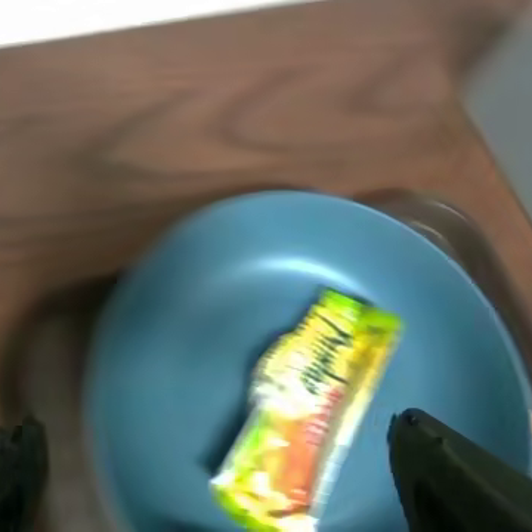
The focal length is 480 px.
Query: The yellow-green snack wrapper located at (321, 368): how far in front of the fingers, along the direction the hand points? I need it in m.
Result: 0.127
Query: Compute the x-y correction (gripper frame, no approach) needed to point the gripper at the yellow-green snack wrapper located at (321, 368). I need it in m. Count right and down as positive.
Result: [+0.055, +0.083]
